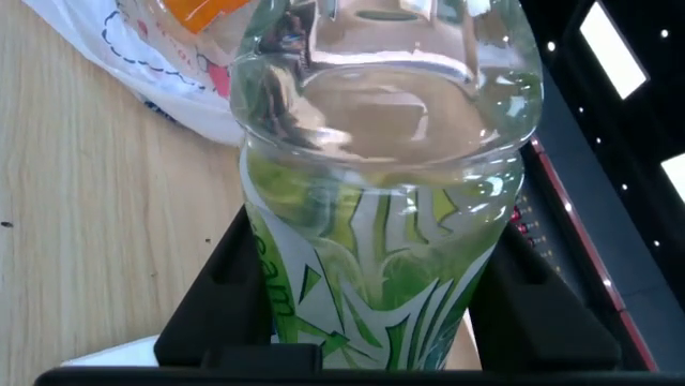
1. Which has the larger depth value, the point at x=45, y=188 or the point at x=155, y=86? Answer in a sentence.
Looking at the point at x=45, y=188 and the point at x=155, y=86, the one further back is the point at x=155, y=86.
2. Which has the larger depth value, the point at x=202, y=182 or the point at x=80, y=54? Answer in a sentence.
Looking at the point at x=202, y=182 and the point at x=80, y=54, the one further back is the point at x=202, y=182.
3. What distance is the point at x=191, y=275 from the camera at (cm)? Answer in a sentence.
The range from the camera to the point at x=191, y=275 is 26.2 cm.
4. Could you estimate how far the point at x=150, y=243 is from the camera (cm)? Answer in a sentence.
By my estimate, the point at x=150, y=243 is 23.8 cm from the camera.
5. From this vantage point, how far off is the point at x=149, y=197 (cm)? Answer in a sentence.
In camera coordinates, the point at x=149, y=197 has a depth of 25.4 cm.
